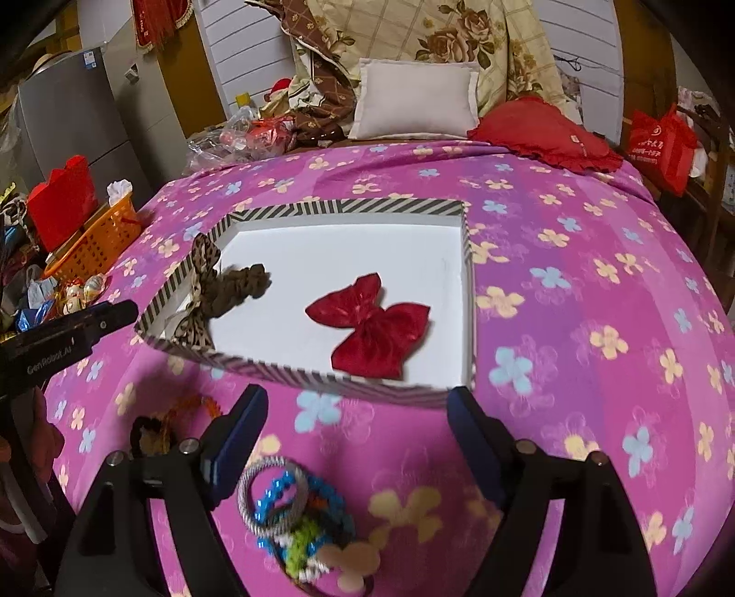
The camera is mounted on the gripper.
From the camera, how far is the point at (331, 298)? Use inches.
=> 10in.
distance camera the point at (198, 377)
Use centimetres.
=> 23cm.
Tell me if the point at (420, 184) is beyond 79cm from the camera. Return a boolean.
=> False
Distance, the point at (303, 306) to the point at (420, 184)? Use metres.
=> 0.28m.
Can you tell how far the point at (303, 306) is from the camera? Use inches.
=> 10in.
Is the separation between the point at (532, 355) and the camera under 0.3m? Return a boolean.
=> True
